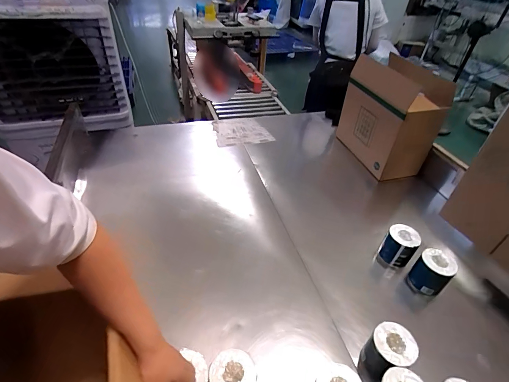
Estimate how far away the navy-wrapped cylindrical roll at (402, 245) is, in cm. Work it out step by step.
Edges: (411, 227), (386, 264)
Actual span ≈ 14.5 cm
Apparent span = √((411 − 386)² + (264 − 227)²) = 45 px
Focal length ≈ 290 px
Depth = focal length × actual span / apparent span = 290 × 14.5 / 45 = 93.4 cm
